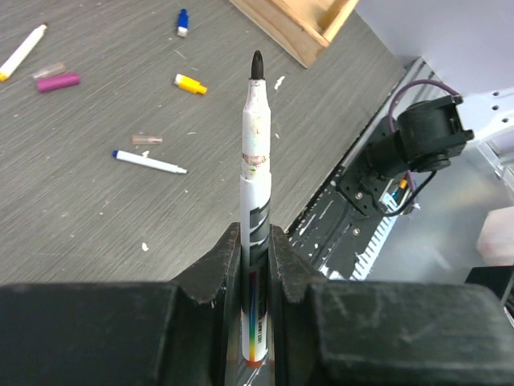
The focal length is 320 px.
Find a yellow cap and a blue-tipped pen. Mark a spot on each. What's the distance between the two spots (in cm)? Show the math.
Yellow cap: pixel (191, 84), depth ≈ 40.3 cm
Blue-tipped pen: pixel (150, 163), depth ≈ 36.0 cm
Difference across the image ≈ 11.3 cm
Depth difference = 40.3 − 36.0 = 4.3 cm
Distance = √(difference across the image² + depth difference²) = √(11.3² + 4.3²) = 12.1 cm
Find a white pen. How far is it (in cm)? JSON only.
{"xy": [255, 153], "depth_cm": 9.2}
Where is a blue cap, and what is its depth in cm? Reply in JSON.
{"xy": [182, 21], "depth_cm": 42.2}
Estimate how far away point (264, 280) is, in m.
0.117
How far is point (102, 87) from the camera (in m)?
0.365
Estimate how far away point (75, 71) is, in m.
0.356
